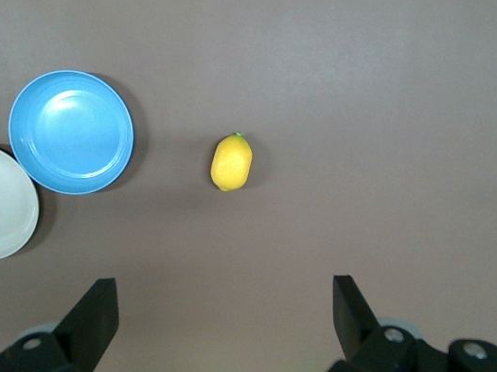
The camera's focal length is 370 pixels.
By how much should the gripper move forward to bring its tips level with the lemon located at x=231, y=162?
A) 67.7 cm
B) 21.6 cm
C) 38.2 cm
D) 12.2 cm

C

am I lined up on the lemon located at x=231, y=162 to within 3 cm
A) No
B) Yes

B

